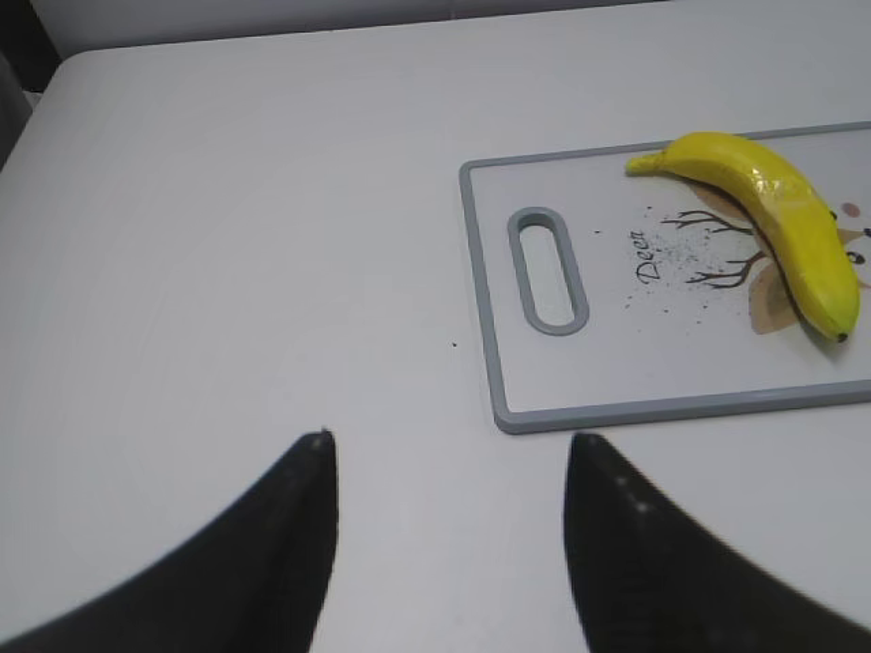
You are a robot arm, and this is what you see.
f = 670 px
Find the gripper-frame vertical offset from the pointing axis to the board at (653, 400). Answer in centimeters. Down: 10.6 cm.
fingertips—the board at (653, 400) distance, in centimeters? 27.6 cm.
